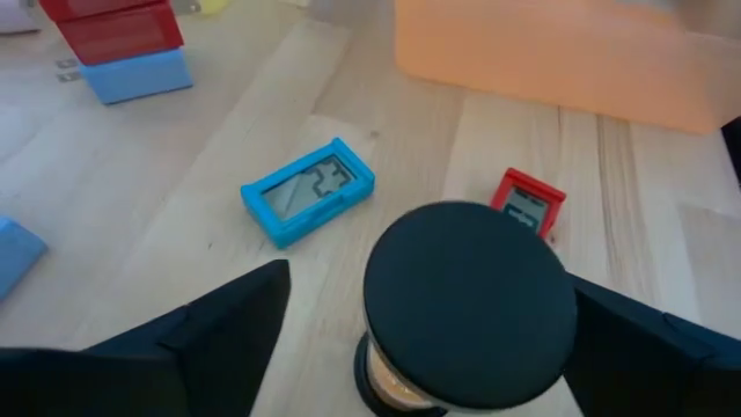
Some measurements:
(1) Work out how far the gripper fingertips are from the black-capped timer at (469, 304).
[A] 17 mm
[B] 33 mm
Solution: B
